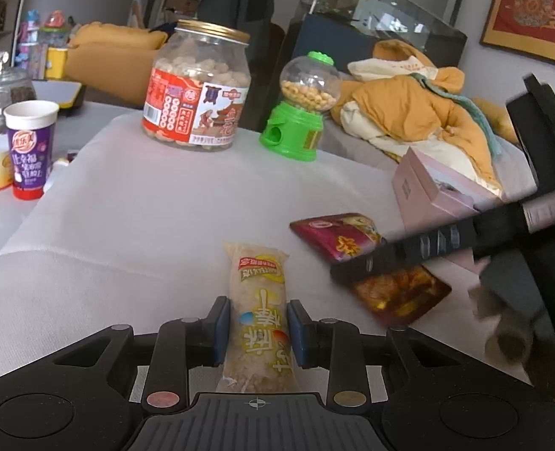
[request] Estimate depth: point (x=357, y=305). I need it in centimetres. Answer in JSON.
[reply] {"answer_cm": 20.8}
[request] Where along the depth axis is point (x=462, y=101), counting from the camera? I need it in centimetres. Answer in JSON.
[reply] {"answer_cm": 110.2}
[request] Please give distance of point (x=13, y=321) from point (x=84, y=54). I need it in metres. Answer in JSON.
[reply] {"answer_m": 1.512}
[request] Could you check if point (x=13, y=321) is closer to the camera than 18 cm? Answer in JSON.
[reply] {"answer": true}
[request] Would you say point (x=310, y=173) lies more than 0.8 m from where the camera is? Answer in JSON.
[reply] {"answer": false}
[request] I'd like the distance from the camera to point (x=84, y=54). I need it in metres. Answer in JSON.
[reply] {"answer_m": 1.109}
